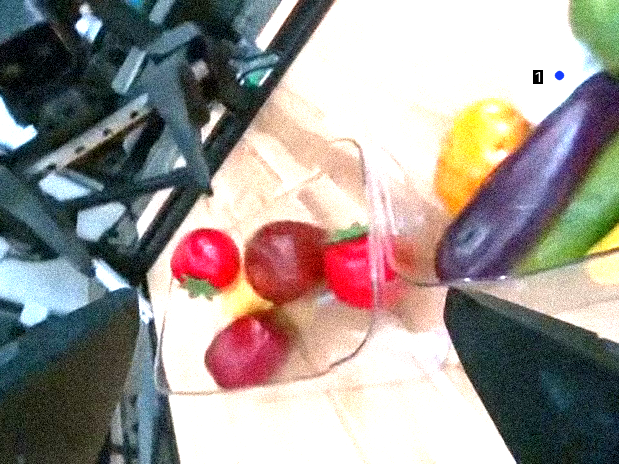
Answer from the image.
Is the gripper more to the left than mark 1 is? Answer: yes
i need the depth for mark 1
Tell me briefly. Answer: Around 0.255 metres.
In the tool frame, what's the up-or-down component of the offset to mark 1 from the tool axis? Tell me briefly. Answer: About 0.058 metres up.
